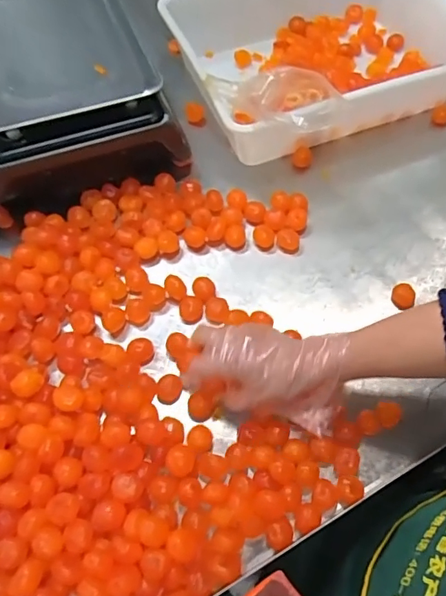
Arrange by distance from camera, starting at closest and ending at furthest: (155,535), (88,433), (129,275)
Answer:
(155,535), (88,433), (129,275)

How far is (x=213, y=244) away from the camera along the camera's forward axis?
0.665 metres

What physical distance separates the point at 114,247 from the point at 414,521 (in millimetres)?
482

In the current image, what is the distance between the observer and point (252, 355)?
495mm

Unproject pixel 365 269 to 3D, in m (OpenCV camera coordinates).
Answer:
(0.201, -0.033, 0.649)

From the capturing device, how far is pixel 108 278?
62.5cm

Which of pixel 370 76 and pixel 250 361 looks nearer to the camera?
pixel 250 361

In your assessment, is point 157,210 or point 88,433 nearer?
point 88,433

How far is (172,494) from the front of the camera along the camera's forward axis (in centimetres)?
49.3

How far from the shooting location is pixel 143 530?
1.488ft

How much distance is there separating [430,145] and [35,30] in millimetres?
575

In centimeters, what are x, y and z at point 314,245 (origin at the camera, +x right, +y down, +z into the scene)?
(13.1, -6.6, 66.9)

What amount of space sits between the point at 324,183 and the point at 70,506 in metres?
0.542

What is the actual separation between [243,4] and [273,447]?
0.697m

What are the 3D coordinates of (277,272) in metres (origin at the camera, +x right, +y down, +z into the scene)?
(0.078, -0.028, 0.655)

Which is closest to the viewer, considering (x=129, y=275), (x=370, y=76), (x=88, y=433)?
(x=88, y=433)

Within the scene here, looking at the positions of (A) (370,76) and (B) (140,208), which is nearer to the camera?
(B) (140,208)

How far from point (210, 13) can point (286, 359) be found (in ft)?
1.984

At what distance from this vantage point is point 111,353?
0.579 m

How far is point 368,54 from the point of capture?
2.788 ft

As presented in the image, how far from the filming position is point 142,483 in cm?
48.7

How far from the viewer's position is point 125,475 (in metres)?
0.484

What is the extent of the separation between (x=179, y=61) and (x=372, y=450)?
68.3cm
